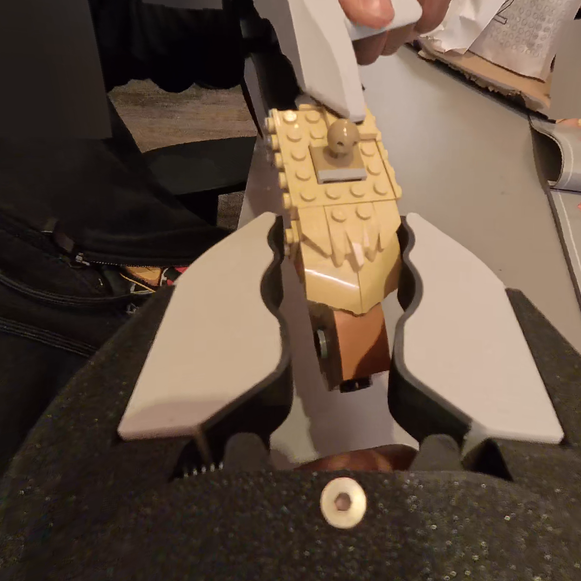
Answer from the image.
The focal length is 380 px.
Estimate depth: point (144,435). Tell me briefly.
6.9 centimetres from the camera.
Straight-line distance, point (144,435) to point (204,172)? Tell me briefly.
44.2 centimetres
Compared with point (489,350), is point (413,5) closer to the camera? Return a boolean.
False
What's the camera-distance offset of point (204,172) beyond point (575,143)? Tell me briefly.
It's 19.5 centimetres deeper.
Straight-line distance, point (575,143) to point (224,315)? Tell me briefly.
Best guess: 34.1 centimetres.
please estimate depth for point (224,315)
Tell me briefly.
8.8 centimetres or so.
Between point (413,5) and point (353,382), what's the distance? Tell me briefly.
About 14.5 centimetres, straight-line.
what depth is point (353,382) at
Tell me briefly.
It's roughly 12.5 centimetres from the lens.
